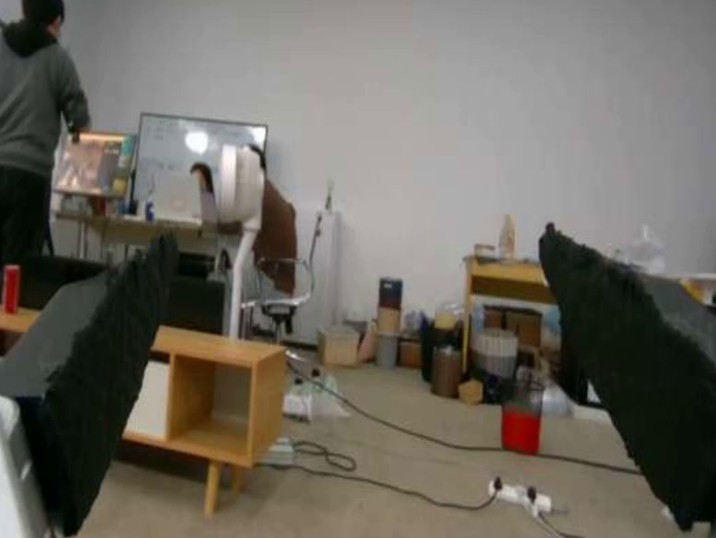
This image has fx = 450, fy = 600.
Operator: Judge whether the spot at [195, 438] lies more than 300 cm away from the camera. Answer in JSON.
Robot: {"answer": false}
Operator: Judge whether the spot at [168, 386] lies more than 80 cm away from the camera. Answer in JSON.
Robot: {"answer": true}
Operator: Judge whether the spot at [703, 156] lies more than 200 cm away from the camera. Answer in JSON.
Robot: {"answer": true}
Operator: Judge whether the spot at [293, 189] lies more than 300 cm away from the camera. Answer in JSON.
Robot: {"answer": true}
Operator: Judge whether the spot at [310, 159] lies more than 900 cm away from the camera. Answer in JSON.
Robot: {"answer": false}
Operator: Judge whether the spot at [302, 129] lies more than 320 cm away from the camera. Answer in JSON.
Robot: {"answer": true}
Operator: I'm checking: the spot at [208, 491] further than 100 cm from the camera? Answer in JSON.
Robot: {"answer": true}
